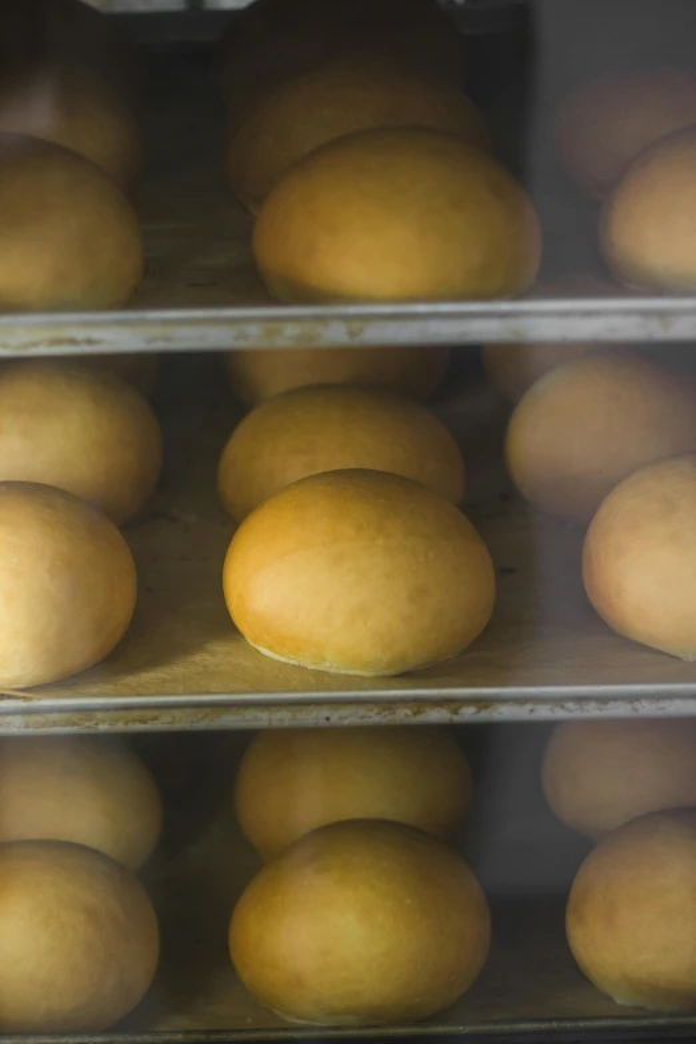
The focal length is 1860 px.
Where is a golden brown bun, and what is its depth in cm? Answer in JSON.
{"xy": [398, 224], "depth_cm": 68.0}
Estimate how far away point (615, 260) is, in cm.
69.3
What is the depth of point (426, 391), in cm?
80.4
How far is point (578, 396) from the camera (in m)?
0.77
